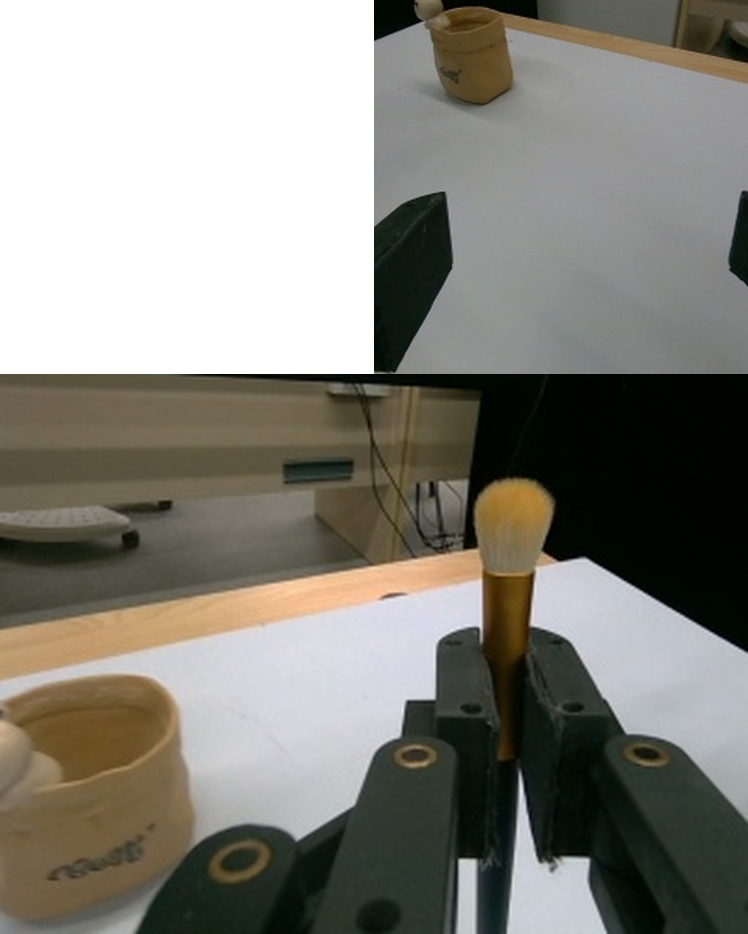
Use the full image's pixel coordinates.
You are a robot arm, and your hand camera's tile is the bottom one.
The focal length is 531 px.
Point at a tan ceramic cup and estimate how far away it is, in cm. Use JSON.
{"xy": [86, 798], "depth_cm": 19.9}
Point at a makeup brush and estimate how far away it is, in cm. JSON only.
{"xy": [508, 581], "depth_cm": 9.5}
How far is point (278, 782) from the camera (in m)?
0.303
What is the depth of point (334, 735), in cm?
34.0
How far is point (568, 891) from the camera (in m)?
0.272
